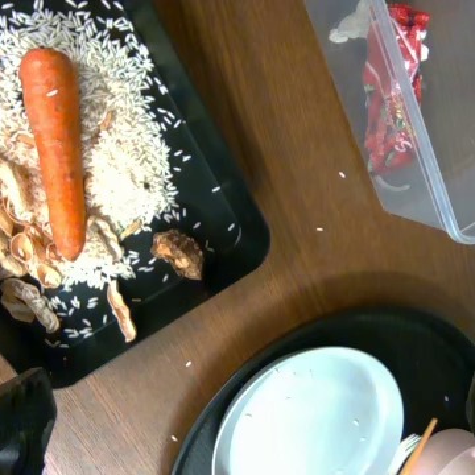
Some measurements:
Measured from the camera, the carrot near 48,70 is 24.9 centimetres away.
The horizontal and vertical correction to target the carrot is 12.7 centimetres left and 5.1 centimetres up.
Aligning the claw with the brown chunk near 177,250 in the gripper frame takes 6.2 centimetres left and 7.0 centimetres down.
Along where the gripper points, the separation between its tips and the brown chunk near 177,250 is 20.1 centimetres.
